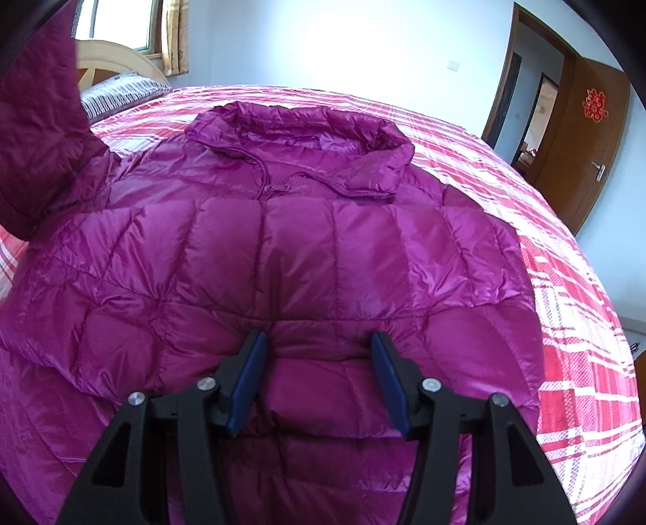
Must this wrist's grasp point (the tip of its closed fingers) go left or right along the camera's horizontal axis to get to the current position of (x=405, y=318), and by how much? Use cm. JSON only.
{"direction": "right", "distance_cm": 4.6}

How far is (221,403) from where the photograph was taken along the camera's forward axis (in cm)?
6.6

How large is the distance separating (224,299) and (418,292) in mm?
103

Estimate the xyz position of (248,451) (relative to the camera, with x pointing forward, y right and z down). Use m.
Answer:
(0.076, -0.026, 0.068)

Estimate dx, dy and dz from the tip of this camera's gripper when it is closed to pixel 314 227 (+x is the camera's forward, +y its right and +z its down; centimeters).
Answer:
(1.7, -0.2, -6.5)

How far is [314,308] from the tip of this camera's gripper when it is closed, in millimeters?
22

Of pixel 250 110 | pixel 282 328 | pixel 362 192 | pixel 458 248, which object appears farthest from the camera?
pixel 250 110

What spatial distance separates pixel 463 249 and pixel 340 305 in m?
0.099

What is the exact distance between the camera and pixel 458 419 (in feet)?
0.178

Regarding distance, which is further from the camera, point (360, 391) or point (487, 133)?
point (487, 133)

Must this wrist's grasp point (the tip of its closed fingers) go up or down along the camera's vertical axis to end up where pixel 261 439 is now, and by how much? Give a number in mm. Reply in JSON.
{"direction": "down", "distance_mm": 28}

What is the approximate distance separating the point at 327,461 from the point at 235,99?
2.657ft

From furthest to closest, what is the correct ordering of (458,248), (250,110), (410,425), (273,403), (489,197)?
(489,197) > (250,110) > (458,248) > (273,403) > (410,425)

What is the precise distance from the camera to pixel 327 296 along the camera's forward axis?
0.125 metres

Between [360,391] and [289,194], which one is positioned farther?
[289,194]

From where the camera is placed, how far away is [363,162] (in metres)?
0.203

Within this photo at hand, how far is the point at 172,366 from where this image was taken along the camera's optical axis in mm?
87

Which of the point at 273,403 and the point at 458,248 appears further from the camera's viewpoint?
the point at 458,248

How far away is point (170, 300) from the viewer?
0.106m

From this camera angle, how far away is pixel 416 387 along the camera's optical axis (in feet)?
0.237

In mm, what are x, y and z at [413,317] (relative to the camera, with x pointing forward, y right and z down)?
(123, 52, 22)

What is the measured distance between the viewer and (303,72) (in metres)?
1.497

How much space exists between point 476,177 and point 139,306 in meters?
0.490

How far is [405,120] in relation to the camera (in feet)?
2.008

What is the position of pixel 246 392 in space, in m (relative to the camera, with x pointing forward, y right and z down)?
(0.077, -0.024, 0.041)

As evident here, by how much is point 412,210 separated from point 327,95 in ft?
2.914

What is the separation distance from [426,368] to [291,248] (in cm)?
9.2
